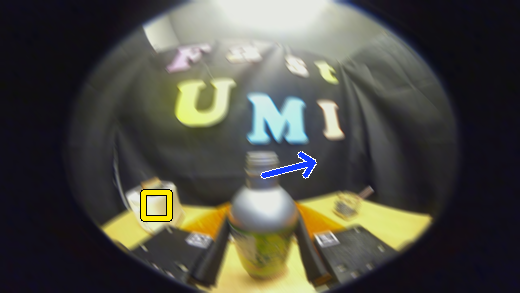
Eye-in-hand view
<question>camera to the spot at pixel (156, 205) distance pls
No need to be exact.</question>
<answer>I'd estimate 9 inches.</answer>
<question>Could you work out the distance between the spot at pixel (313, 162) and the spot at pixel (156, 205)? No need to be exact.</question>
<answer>About 28 inches.</answer>
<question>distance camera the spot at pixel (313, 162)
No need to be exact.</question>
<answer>Depth: 27 inches.</answer>
